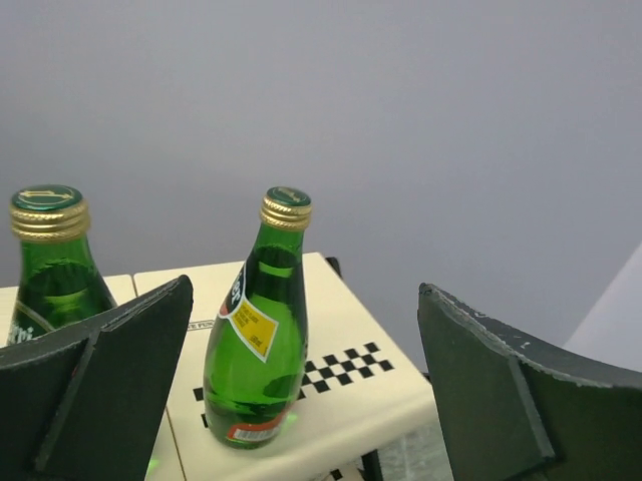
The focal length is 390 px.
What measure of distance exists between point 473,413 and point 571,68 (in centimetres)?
64.6

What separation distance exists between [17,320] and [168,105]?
381 millimetres

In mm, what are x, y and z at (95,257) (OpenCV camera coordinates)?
(-325, 20, 565)

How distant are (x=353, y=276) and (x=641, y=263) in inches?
23.02

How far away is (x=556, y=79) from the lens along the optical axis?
0.57 m

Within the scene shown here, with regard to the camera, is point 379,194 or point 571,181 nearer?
point 379,194

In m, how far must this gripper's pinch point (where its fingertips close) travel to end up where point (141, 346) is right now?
0.06

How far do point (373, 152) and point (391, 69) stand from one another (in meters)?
0.12

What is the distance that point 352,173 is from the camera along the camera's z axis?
58.8 cm

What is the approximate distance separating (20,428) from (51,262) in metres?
0.12

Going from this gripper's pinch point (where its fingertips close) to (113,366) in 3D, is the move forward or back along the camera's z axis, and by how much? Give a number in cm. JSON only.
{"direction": "back", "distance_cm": 5.6}

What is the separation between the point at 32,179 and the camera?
49.4 cm

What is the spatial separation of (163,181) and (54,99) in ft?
0.50

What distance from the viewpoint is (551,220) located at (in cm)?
70.6

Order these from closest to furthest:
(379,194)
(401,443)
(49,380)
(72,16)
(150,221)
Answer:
(49,380)
(72,16)
(150,221)
(379,194)
(401,443)

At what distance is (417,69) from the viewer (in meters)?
0.53

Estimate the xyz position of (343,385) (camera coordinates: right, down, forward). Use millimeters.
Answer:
(21, 127, 349)

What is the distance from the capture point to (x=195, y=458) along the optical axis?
0.27 meters

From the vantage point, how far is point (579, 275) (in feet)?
2.60

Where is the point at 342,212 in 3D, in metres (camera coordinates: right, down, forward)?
(0.036, -0.047, 0.618)

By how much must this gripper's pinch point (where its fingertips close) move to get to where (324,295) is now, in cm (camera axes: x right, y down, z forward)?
(1.2, 4.2, 30.4)

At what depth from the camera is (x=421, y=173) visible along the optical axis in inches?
23.97

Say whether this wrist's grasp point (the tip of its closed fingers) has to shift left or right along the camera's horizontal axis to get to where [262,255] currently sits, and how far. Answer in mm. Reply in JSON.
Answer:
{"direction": "left", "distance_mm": 27}

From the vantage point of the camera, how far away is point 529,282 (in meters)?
0.78

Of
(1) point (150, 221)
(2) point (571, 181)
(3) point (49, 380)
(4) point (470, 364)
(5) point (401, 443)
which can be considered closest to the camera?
(3) point (49, 380)

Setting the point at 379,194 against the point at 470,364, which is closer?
the point at 470,364
